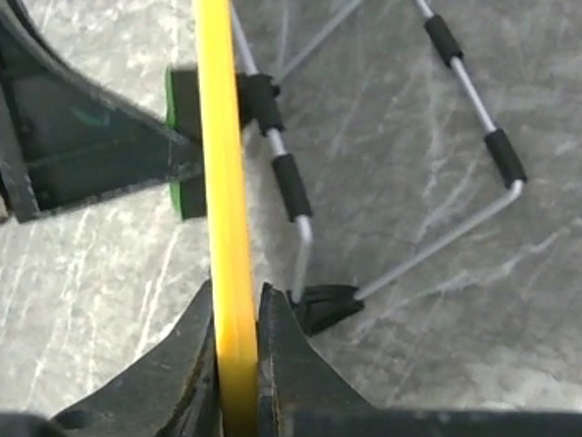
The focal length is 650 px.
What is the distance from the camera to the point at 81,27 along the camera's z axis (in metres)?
0.628

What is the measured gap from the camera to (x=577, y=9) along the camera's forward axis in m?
0.283

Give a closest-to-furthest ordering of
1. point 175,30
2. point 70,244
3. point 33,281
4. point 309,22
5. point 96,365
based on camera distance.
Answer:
1. point 309,22
2. point 175,30
3. point 96,365
4. point 70,244
5. point 33,281

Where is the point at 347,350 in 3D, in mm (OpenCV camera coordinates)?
(30, 72, 355)

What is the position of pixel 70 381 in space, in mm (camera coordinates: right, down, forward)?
(-200, 147, 577)

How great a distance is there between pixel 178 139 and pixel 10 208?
79mm

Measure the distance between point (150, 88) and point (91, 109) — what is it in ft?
0.820

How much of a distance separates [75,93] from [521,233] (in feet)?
0.678

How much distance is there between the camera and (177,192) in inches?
12.25

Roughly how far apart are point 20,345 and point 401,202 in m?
0.489

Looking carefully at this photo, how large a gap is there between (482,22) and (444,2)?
2.7 cm

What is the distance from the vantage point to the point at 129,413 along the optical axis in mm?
77

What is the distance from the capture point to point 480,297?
30.2cm

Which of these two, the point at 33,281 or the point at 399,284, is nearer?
the point at 399,284

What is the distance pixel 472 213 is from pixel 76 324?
40.1cm

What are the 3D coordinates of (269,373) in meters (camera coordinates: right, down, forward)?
(-0.003, 0.023, 0.097)

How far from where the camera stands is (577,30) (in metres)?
0.282

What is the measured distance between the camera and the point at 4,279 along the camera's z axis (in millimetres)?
708

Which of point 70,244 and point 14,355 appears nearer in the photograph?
point 70,244

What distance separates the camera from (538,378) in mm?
279

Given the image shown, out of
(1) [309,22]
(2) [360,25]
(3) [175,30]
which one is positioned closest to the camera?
(2) [360,25]

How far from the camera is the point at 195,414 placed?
7.7cm

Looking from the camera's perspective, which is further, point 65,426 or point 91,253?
point 91,253
